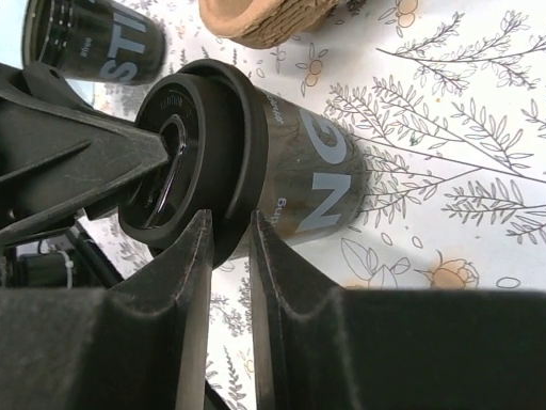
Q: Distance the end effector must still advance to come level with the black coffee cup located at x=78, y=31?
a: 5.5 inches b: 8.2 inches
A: b
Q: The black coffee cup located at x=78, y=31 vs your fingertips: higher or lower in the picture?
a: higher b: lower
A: a
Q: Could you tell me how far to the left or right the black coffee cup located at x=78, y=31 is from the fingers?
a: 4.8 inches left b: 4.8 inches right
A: a
